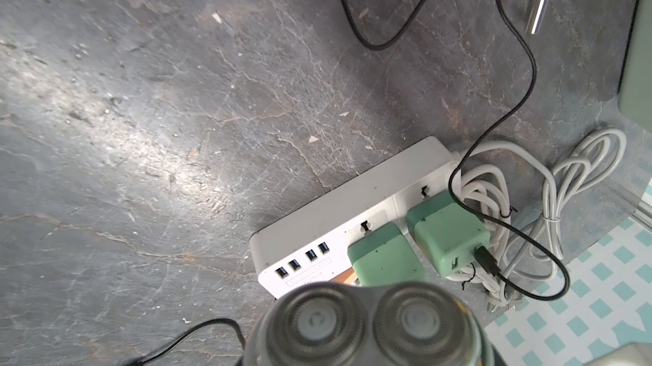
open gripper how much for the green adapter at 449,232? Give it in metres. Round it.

0.04

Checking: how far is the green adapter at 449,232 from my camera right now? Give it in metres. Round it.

0.20

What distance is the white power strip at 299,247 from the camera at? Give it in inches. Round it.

8

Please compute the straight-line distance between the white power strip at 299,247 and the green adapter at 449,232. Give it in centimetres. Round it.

10

